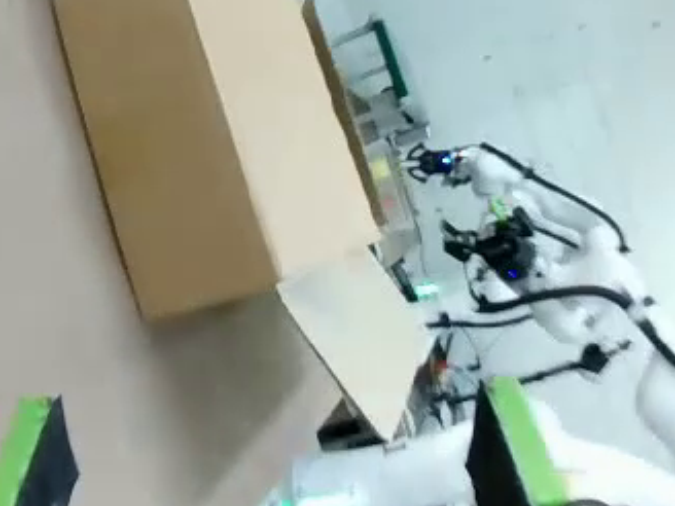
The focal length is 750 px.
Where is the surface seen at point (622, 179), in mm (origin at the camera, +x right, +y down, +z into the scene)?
(1570, -365, 3901)

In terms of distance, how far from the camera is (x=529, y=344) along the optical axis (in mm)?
3629

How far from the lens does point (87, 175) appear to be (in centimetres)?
47.8

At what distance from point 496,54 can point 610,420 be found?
210.4 cm

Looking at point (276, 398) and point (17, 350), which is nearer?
point (17, 350)

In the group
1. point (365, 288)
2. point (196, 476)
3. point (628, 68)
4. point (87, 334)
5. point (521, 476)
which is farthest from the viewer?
point (628, 68)

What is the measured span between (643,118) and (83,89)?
3888mm

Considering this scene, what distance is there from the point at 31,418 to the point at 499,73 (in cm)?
411.2

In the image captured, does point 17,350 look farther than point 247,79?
No

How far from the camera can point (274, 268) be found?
0.469 metres

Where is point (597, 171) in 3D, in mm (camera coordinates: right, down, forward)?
(1433, -413, 3927)

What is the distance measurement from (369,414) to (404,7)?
3868 millimetres

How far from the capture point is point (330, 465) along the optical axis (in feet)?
3.492

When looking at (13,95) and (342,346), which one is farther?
(342,346)

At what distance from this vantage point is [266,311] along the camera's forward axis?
2.458ft

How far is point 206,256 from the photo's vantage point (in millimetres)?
479

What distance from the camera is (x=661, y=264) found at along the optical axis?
3895mm

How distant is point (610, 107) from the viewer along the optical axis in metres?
3.880

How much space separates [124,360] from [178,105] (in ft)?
0.556

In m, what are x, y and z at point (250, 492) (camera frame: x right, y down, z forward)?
(-0.067, 0.197, 0.591)

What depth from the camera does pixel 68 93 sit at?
480 millimetres

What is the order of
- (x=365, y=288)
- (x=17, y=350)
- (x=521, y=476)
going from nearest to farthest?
(x=521, y=476)
(x=17, y=350)
(x=365, y=288)

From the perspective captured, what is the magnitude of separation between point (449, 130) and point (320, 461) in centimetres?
323.3
